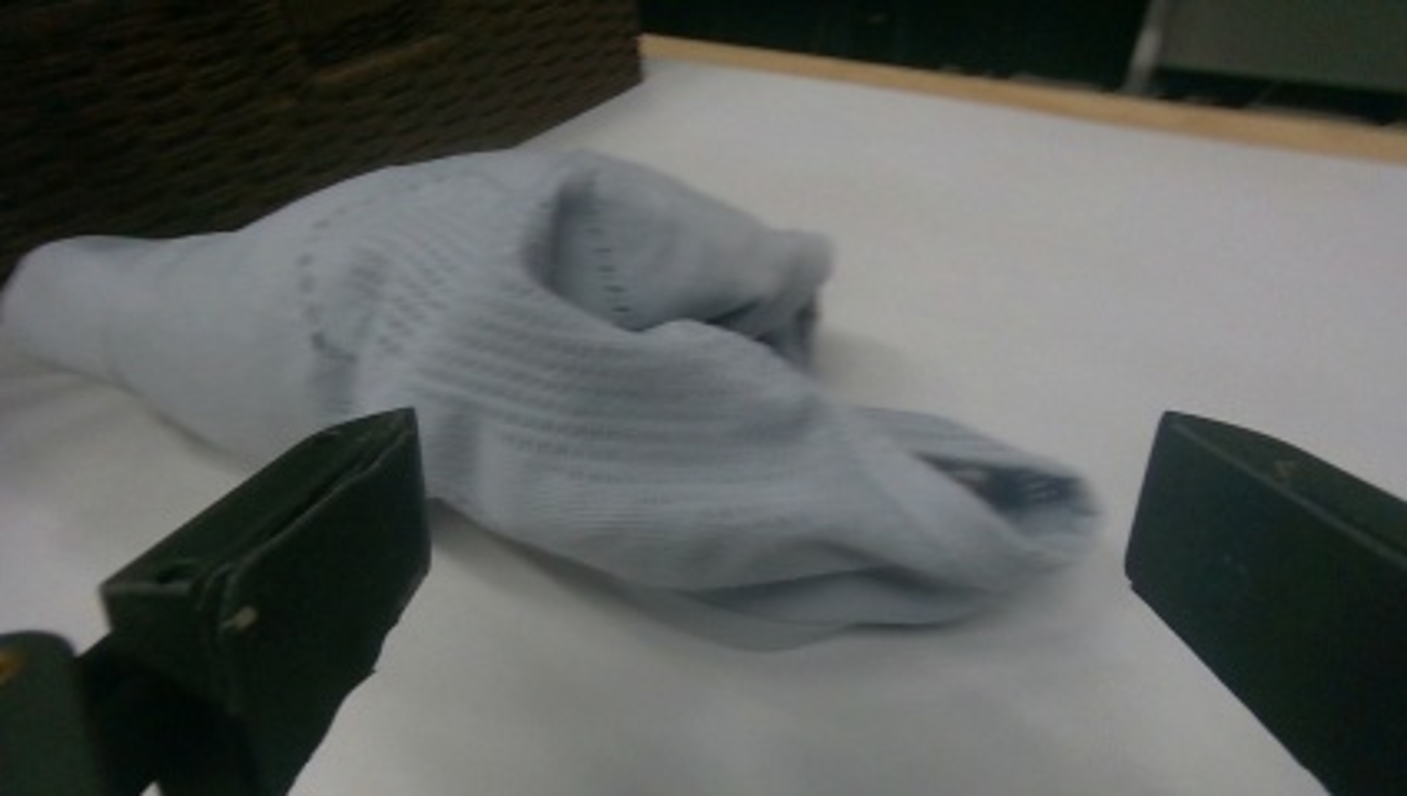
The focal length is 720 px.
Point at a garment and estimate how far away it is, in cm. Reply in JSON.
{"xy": [582, 399], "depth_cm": 14.1}
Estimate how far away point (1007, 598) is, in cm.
18.5
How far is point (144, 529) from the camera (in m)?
0.23
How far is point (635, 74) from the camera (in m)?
0.49
